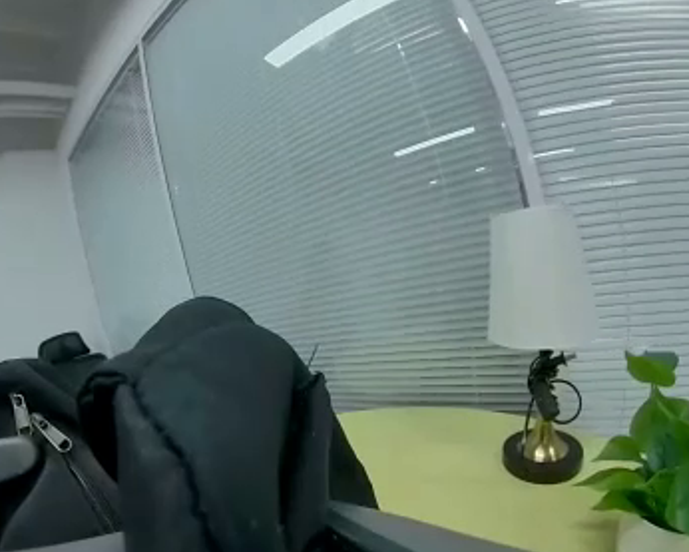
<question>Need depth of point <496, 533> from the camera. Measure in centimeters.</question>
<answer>Roughly 28.5 centimeters from the viewpoint.</answer>
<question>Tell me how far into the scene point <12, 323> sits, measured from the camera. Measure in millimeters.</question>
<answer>1184 millimeters.</answer>
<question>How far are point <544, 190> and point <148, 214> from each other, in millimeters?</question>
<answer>Looks like 1378 millimeters.</answer>
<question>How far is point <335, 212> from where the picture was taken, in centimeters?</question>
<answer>Depth: 78.8 centimeters.</answer>
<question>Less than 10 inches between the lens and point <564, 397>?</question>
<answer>no</answer>
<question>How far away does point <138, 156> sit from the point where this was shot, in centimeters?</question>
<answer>Roughly 116.7 centimeters from the viewpoint.</answer>
